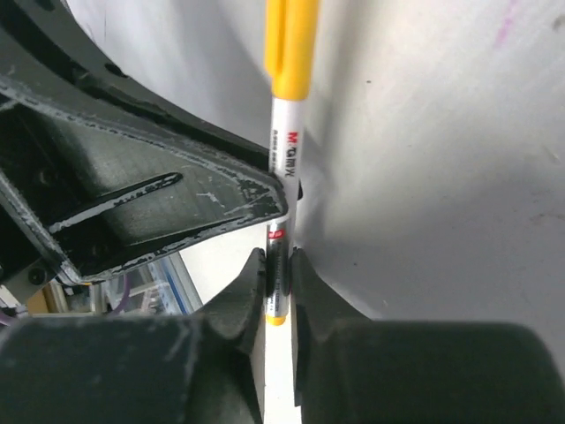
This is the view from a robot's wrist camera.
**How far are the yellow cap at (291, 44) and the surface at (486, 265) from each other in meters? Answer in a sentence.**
My estimate is 0.076 m.

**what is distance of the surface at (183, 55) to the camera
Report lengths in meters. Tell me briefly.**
About 0.197 m.

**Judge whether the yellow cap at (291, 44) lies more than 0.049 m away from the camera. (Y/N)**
Y

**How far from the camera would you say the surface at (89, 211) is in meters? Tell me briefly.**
0.115 m or so.

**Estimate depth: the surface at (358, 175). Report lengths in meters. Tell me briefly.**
0.115 m or so.

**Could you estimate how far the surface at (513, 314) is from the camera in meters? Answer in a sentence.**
It's 0.086 m away.

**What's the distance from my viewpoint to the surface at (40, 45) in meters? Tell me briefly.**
0.114 m.

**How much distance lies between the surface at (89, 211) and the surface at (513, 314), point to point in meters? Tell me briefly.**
0.130 m

